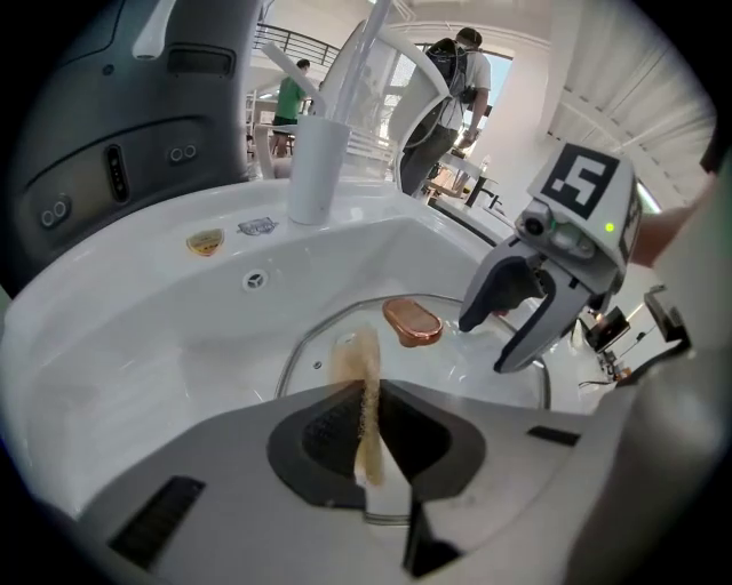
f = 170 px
**How far away does the spot at pixel (x=256, y=255) sit from the point where this was shot?
(1) 43 millimeters
(2) 146 millimeters
(3) 79 millimeters**
(2) 146 millimeters

**Is the handle seen at (x=411, y=320) less than 70 millimeters out from the lens?
(1) Yes
(2) No**
(2) No

**Find the distance between the white faucet seen at (x=316, y=171) and the camera.
(1) 147 millimeters
(2) 77 millimeters**
(1) 147 millimeters

